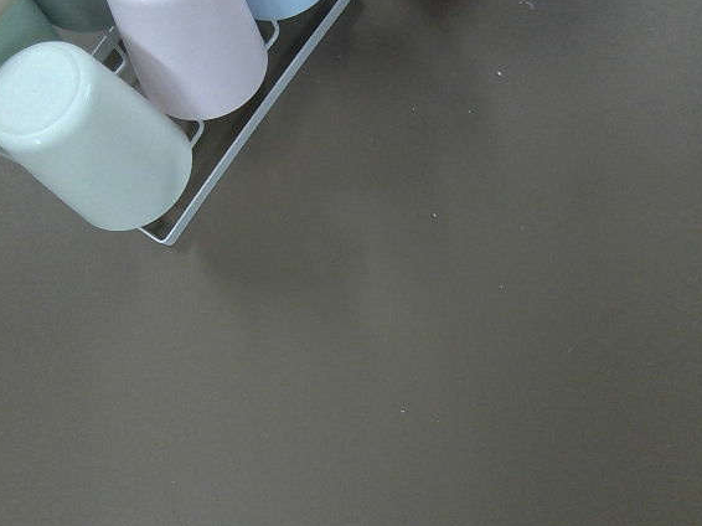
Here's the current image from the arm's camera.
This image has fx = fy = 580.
* **camera-to-point at 62,245 distance:** 16.2 in
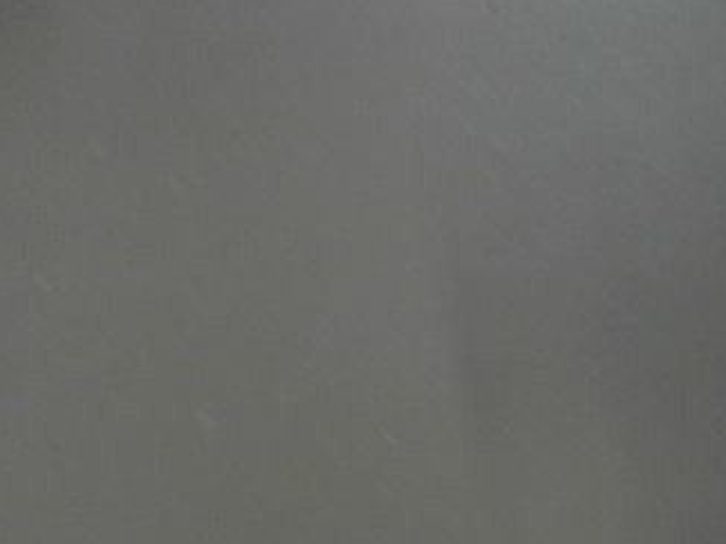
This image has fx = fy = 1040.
* **camera-to-point at 677,240 distance:** 11.7 in
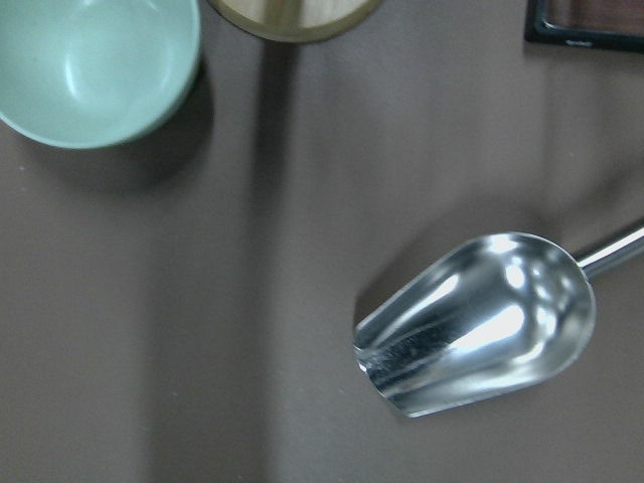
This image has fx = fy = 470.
* **camera-to-point at 119,205 distance:** 12.5 in
